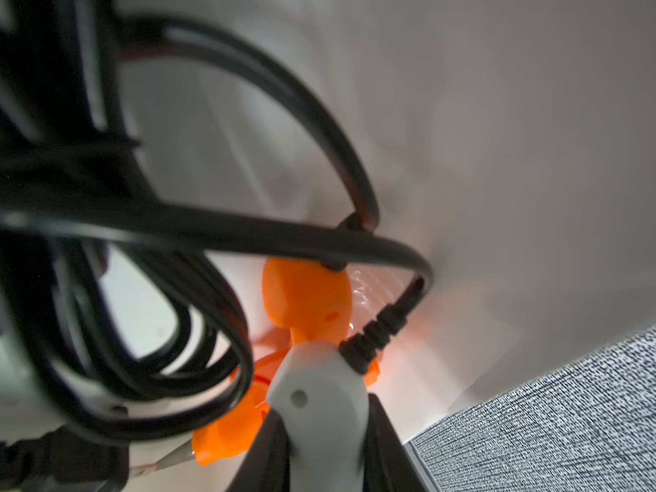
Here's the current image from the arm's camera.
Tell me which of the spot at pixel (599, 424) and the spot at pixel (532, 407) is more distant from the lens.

The spot at pixel (532, 407)

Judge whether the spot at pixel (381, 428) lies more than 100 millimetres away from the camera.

No

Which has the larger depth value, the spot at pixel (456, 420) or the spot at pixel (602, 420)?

The spot at pixel (456, 420)

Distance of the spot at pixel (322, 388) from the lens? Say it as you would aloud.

Seventy-three millimetres

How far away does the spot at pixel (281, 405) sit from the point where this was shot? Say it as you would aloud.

Seventy-three millimetres

